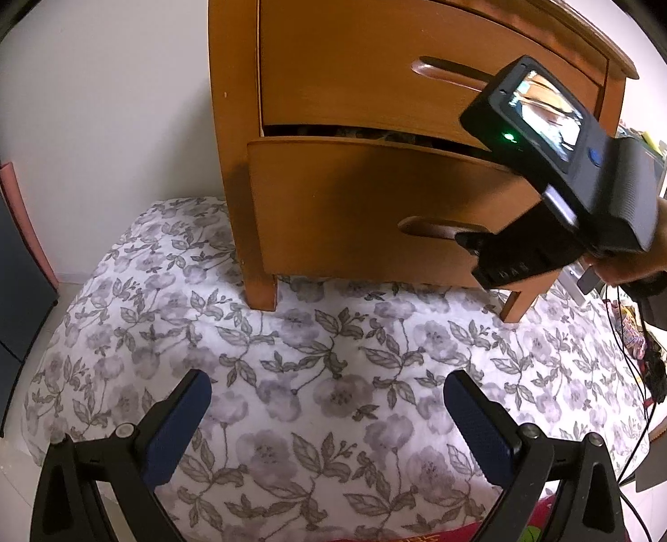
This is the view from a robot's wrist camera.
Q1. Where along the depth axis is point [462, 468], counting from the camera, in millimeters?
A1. Estimated at 248 millimeters.

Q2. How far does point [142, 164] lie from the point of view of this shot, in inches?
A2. I'd say 24.4 inches.

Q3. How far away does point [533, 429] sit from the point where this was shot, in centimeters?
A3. About 5.9 centimeters from the camera.

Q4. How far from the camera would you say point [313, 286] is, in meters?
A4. 0.461 meters.

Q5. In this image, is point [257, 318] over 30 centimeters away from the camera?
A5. yes

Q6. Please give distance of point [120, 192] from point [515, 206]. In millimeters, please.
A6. I get 1000 millimeters.

